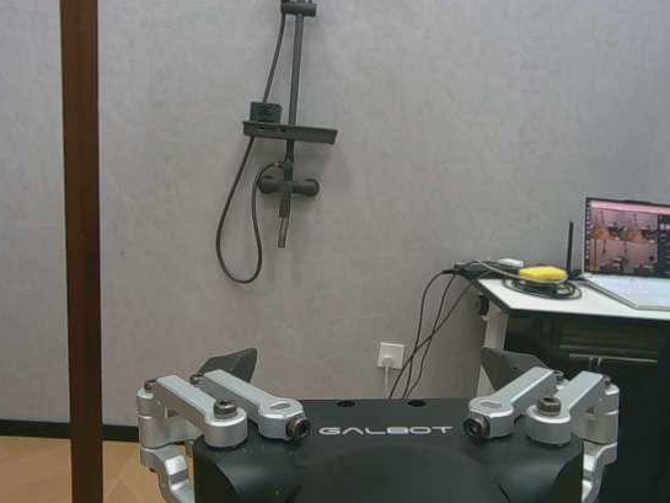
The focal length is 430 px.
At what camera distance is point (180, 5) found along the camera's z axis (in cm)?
119.7

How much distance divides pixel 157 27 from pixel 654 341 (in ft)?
4.94

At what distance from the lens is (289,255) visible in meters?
1.35

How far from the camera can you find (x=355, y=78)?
4.145 feet

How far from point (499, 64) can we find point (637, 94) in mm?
445

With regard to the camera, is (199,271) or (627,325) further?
(199,271)

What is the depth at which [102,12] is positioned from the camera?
118.7cm

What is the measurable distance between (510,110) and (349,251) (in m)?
0.65

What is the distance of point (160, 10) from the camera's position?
1.20 meters

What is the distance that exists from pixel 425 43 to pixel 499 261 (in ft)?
2.26

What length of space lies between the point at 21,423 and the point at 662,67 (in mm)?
2323

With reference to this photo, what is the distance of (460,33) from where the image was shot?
4.116 ft

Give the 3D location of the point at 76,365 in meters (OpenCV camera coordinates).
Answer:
(-0.401, 0.178, 0.668)

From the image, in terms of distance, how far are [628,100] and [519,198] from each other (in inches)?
17.53

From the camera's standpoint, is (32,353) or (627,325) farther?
(32,353)

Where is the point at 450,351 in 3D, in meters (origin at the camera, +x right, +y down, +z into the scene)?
(0.380, 0.327, 1.428)

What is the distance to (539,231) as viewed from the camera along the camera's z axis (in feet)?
4.48

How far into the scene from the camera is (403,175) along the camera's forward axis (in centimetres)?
131.9

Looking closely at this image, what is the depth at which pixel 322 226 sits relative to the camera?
1336mm

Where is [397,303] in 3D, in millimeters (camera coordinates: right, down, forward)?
(201, 164, 1390)
